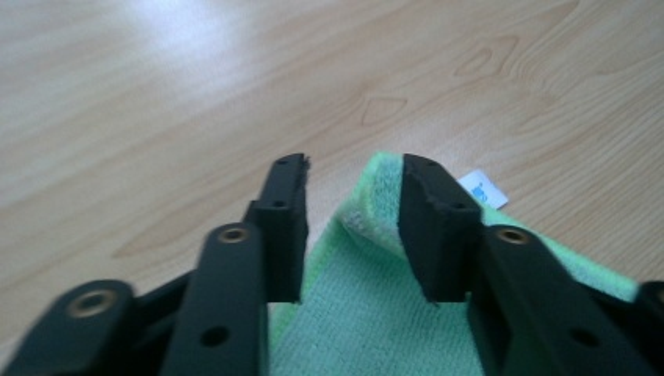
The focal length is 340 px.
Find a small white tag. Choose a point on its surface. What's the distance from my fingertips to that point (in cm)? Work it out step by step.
Where the fingertips would meet: pixel (347, 173), depth ≈ 10.8 cm
Small white tag: pixel (476, 184), depth ≈ 16.0 cm
Ahead = object depth − fingertip depth = 16.0 − 10.8 = 5.2 cm
Right of the fingertips ≈ 6.3 cm
Down from the fingertips ≈ 0.3 cm
Total distance = √(ahead² + right² + down²) = √(5.2² + 6.3² + 0.3²) = 8.2 cm
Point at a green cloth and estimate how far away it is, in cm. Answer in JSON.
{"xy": [365, 328], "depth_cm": 12.7}
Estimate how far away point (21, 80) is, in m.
0.18
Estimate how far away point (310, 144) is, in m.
0.17
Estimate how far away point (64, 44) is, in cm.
19.1
